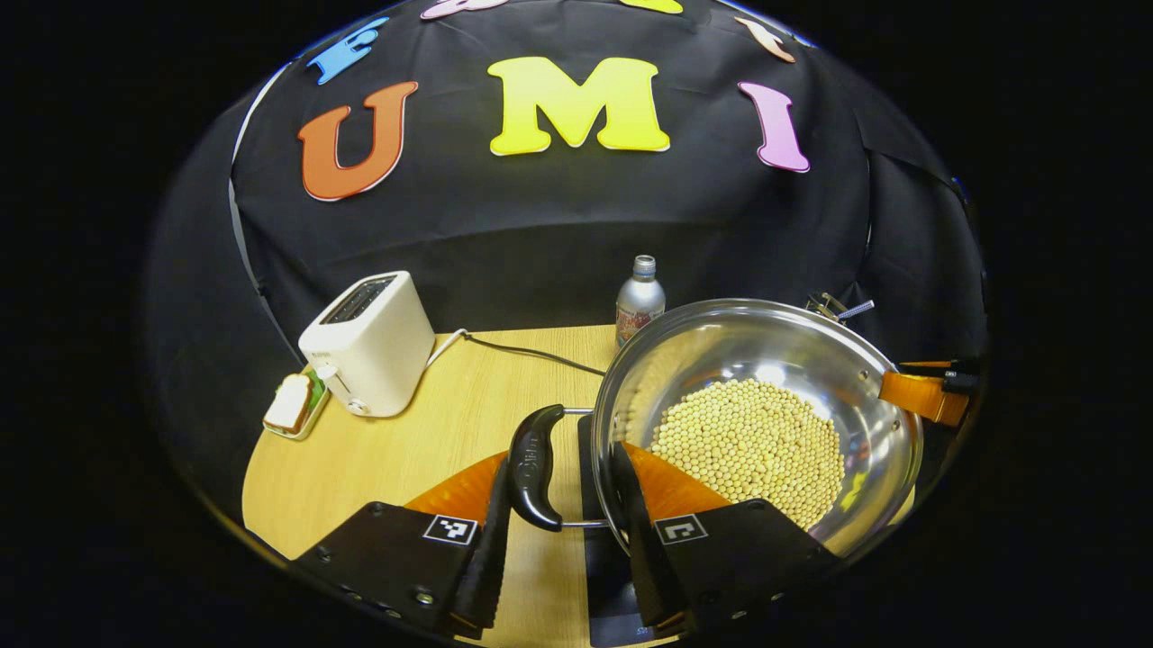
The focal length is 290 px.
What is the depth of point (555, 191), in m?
0.501
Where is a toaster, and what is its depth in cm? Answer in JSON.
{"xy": [366, 340], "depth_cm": 28.9}
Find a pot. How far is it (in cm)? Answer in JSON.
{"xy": [714, 340], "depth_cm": 22.7}
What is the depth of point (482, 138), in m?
0.416
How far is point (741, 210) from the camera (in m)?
0.491
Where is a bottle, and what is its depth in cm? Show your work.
Position in the image: (642, 293)
Endpoints: (617, 301), (665, 301)
Apparent size = 665 − 617 = 48 px
Real size ≈ 6.0 cm
Depth = focal length × real size / apparent size = 290 × 6.0 / 48 = 36.2 cm
